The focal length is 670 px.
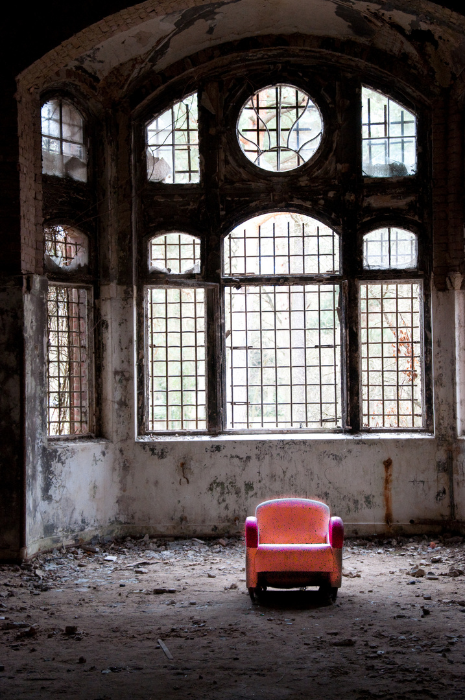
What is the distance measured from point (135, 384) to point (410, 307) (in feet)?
10.5

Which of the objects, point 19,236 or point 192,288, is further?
point 192,288

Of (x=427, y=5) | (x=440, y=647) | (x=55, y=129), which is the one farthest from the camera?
(x=55, y=129)

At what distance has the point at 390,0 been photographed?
20.7 feet

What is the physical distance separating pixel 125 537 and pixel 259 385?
87.2 inches

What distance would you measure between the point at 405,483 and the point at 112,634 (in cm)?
381

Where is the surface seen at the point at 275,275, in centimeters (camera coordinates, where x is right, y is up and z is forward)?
(49, 84, 757)

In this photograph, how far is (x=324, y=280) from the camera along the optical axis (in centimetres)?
754

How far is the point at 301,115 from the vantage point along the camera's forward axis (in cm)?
757

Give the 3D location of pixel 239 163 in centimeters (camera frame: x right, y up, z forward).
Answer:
(8, 212, 759)

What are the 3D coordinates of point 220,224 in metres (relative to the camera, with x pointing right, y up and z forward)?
(-0.14, 1.42, 7.56)

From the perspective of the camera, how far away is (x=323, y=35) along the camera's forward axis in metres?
7.32

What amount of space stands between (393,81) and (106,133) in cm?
324

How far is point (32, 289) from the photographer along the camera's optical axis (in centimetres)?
638

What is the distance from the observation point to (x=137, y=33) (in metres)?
6.82

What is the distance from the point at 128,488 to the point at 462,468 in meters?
3.59

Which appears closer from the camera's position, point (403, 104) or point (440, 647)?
point (440, 647)

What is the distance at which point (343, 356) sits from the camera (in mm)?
7477

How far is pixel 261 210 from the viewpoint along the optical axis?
756 centimetres

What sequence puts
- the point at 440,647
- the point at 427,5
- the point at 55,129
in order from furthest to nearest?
the point at 55,129 → the point at 427,5 → the point at 440,647

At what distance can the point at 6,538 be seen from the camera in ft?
20.2

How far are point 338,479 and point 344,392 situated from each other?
0.97 metres
